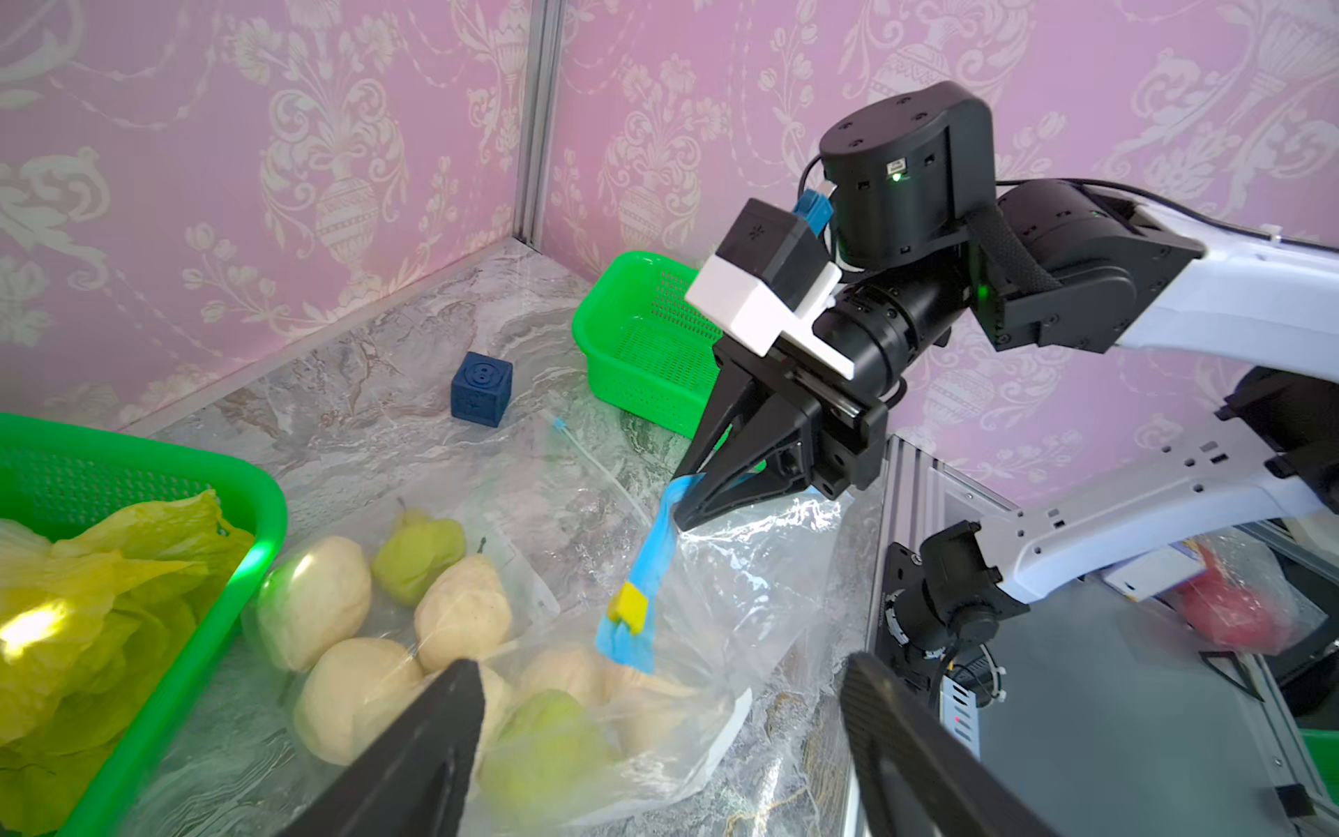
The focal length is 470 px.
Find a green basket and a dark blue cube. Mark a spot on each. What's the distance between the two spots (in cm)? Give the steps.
Green basket: at (644, 335), depth ≈ 74.3 cm
Dark blue cube: at (481, 385), depth ≈ 52.5 cm
Difference across the image ≈ 19.2 cm
Depth difference = 74.3 - 52.5 = 21.8 cm
Distance = √(difference across the image² + depth difference²) = √(19.2² + 21.8²) = 29.0 cm
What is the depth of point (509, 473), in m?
0.523
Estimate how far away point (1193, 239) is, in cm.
22.9
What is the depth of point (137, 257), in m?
0.394
